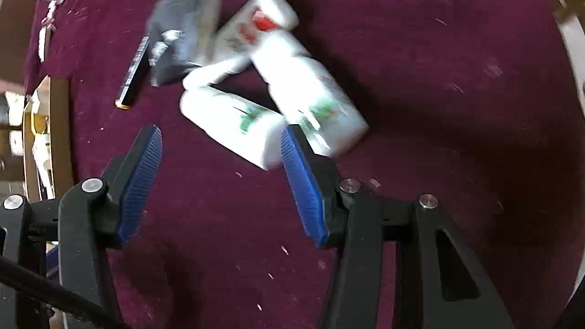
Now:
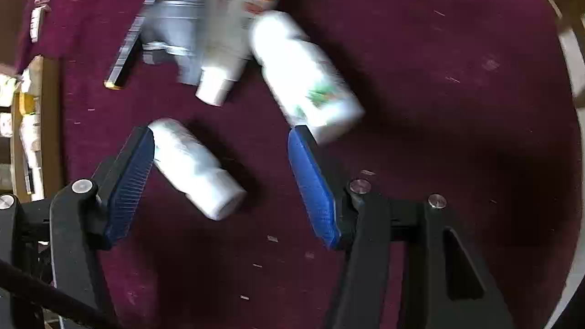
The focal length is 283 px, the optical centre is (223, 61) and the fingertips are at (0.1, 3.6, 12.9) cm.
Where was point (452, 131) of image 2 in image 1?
[454, 138]
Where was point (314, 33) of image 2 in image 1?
[314, 47]
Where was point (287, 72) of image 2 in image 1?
[292, 88]
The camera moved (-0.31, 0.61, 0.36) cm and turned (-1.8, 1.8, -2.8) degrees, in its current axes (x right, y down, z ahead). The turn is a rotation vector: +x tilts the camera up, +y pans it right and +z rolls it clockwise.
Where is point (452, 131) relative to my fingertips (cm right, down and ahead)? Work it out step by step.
Match in image 1: (454, 138)
Lens distortion: too large to triangulate
Depth by eye ≈ 11.1 cm
Right of the camera ≈ 12.3 cm
Down from the camera ≈ 3.7 cm
Offset = (right, down, depth) - fingertips = (12.3, 3.7, 11.1) - (0.1, 3.6, 12.9) = (12.2, 0.1, -1.8) cm
Would the fingertips close on that exact spot? no
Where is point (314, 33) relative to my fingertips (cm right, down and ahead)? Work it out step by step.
Match in image 1: (314, 47)
Lens distortion: small
With the camera's turn undone = (314, 47) rotated by (1.8, -1.8, 2.8) degrees = (305, 42)
Disparity in x = 305 - 314 = -9 px, too small to triangulate
Depth by eye ≈ 17.5 cm
Right of the camera ≈ 5.9 cm
Down from the camera ≈ -1.9 cm
Offset = (right, down, depth) - fingertips = (5.9, -1.9, 17.5) - (0.1, 3.6, 12.9) = (5.8, -5.5, 4.6) cm
Would the fingertips close on that exact spot? no
